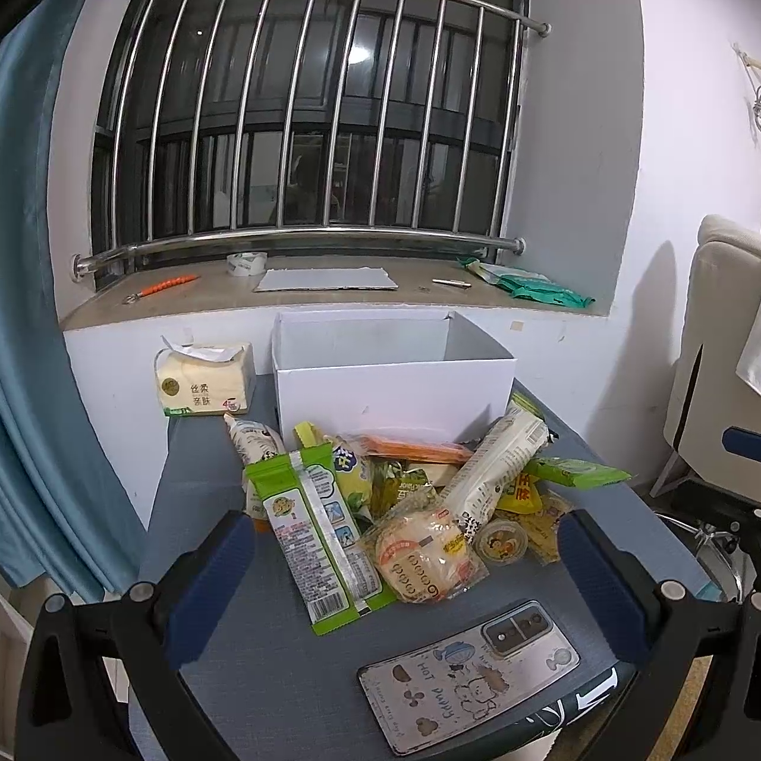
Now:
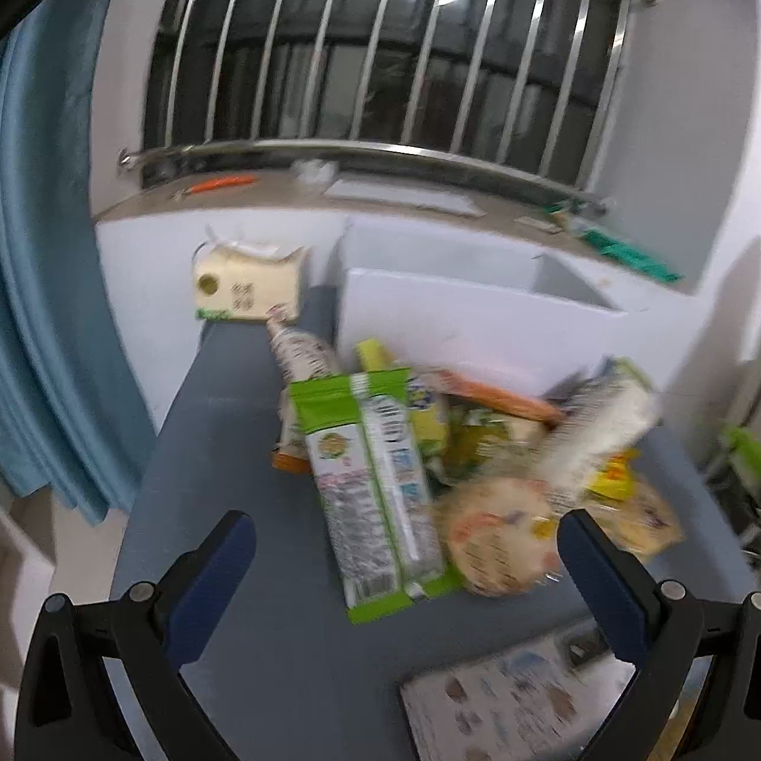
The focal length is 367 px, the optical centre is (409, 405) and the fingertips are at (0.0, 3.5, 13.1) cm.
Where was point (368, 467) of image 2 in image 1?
[310, 518]
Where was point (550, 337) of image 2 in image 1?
[452, 393]
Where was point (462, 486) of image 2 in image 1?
[382, 523]
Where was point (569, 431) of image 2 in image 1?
[469, 467]
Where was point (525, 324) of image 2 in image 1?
[427, 388]
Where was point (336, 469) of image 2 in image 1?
[287, 522]
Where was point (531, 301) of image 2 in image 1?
[435, 367]
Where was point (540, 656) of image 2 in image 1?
[469, 644]
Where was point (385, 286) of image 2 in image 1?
[309, 379]
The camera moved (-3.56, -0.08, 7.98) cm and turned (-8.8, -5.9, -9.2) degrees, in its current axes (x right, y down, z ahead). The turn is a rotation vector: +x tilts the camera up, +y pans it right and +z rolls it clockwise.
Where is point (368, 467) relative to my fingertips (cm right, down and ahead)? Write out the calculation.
In image 1: (310, 518)
Lens distortion: too large to triangulate
Estimated depth ≈ 20.8 cm
Right of the camera = (x - centre x) · depth / focal length = (368 - 409) · 20.8 / 367 = -2.3 cm
Down from the camera = (y - centre y) · depth / focal length = (467 - 405) · 20.8 / 367 = 3.5 cm
Offset = (right, down, depth) - fingertips = (-2.3, 3.5, 20.8) - (0.0, 3.5, 13.1) = (-2.3, 0.0, 7.7) cm
Would closing now pinch that exact spot? no
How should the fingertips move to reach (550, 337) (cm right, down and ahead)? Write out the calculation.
In image 1: (452, 393)
Lens distortion: too large to triangulate
Estimated depth ≈ 33.7 cm
Right of the camera ≈ 13.8 cm
Down from the camera ≈ -6.7 cm
Offset = (right, down, depth) - fingertips = (13.8, -6.7, 33.7) - (0.0, 3.5, 13.1) = (13.8, -10.2, 20.6) cm
Would closing now pinch that exact spot? no
